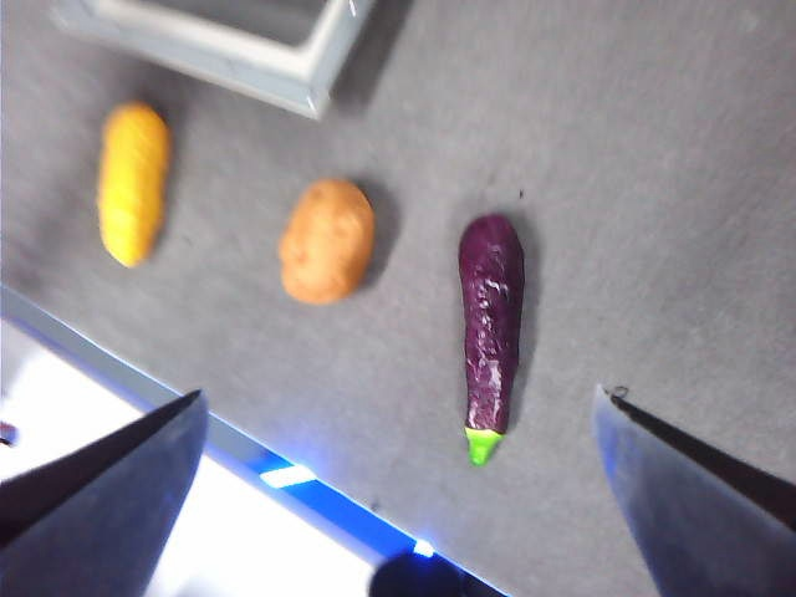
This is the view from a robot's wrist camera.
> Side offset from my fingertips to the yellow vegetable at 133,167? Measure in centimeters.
Left: 22 centimeters.
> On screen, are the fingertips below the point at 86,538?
No.
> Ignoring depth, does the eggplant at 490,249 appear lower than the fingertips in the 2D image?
No.
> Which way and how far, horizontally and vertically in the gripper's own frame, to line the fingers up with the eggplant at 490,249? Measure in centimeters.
Right: 5 centimeters and down: 3 centimeters.
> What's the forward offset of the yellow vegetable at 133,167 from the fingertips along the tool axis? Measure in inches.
14 inches.
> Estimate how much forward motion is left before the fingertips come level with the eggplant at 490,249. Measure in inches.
9 inches.
